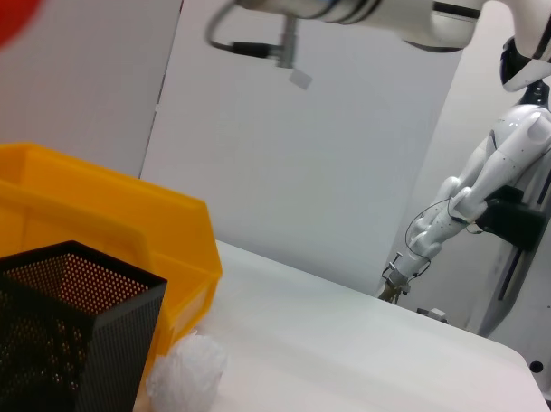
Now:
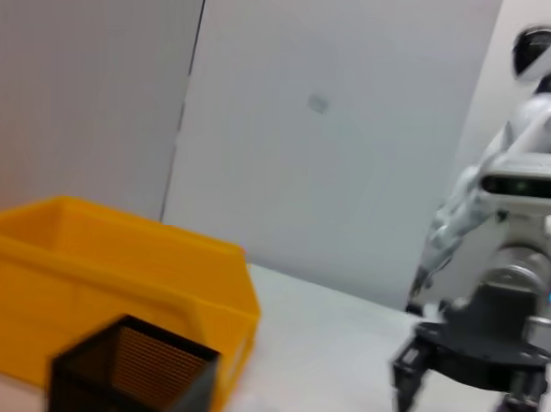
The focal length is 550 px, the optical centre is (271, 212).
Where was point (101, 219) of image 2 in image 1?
[65, 166]
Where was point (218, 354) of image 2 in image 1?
[163, 282]
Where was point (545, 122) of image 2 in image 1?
[529, 134]
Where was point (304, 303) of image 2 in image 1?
[272, 278]
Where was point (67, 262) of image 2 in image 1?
[18, 190]
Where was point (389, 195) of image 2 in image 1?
[364, 179]
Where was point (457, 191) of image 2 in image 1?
[438, 200]
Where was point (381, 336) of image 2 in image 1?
[346, 313]
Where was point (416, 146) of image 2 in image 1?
[394, 131]
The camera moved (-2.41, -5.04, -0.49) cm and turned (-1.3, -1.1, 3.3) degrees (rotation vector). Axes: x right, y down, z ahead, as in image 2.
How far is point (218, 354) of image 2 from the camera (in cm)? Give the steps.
Same point in image 1: (163, 282)
Lens distortion: small
Without the rotation = (163, 282) rotated by (1.3, 1.1, -3.3) degrees = (178, 275)
Disparity in y = 275 - 354 = -79 px
Pixels from centre = 275 - 212 = 63 px
Depth = (focal length · move down - pixels from centre · move ahead) / disparity = (550 · (-5.04) - 63 · (-0.49)) / (-79) = (-2772 - (-30.87)) / (-79) = -2741.13 / (-79) = 34.7 cm
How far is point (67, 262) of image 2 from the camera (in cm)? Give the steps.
Same point in image 1: (18, 190)
Lens distortion: small
Without the rotation = (18, 190) rotated by (1.3, 1.1, -3.3) degrees = (29, 192)
Disparity in y = 192 - 262 = -70 px
Pixels from centre = 192 - 212 = -20 px
Depth = (focal length · move down - pixels from centre · move ahead) / disparity = (550 · (-5.04) - (-20) · (-0.49)) / (-70) = (-2772 - 9.8) / (-70) = -2781.8 / (-70) = 39.7 cm
